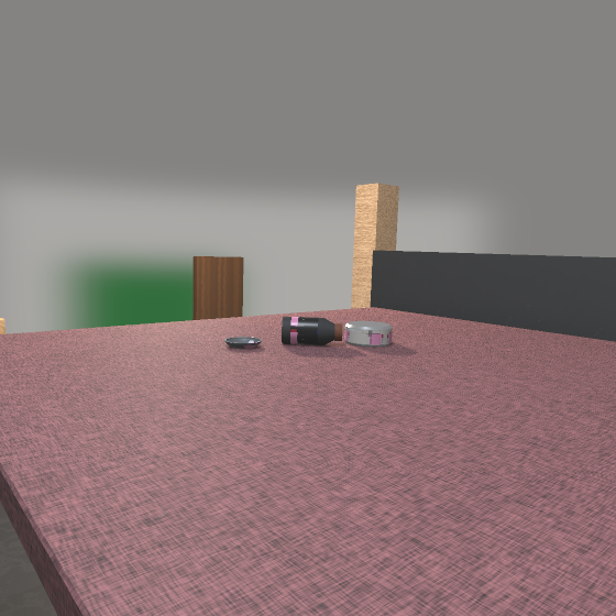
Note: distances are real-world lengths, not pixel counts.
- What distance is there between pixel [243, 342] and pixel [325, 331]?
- Around 14.1 cm.
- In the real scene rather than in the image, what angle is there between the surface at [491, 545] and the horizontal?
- Around 0°.
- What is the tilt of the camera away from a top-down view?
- Around 83°.
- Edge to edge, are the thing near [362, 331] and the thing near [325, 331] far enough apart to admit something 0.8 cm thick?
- Yes.
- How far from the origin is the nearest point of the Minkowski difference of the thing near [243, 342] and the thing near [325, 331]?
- Around 3.4 cm.
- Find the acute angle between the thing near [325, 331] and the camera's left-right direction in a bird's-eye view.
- Around 3°.
